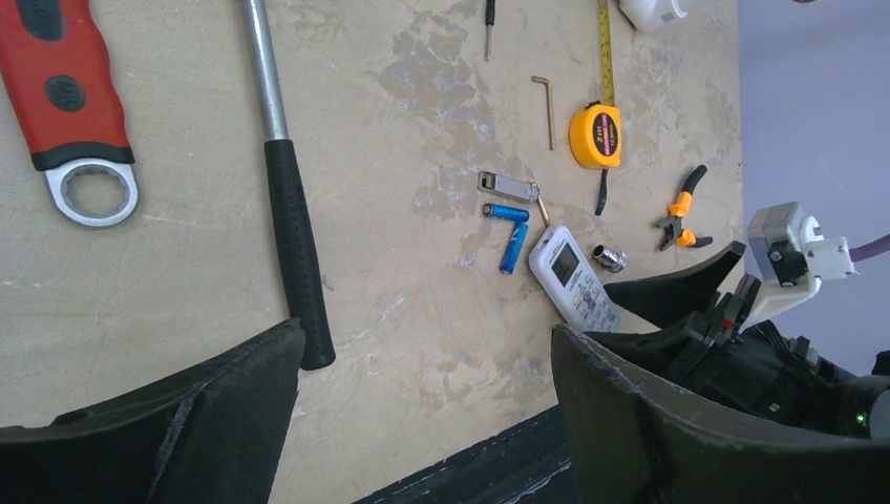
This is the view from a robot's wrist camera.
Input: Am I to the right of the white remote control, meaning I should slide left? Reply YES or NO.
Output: NO
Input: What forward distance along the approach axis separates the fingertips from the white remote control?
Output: 162 mm
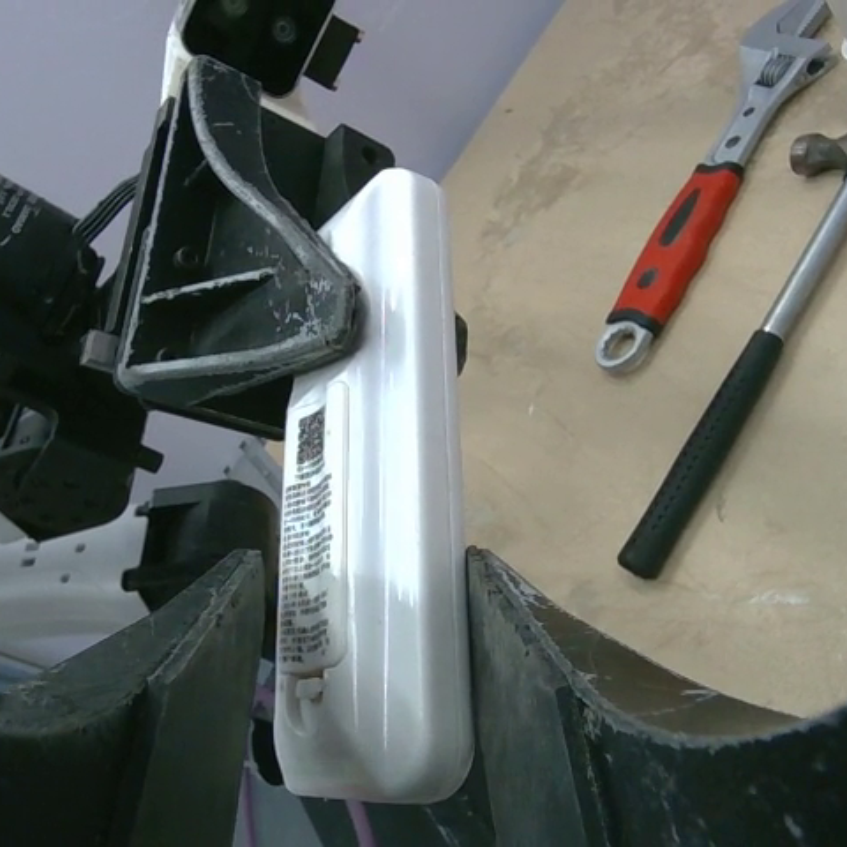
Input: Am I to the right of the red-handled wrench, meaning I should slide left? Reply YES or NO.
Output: NO
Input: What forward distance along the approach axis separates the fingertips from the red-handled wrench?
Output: 370 mm
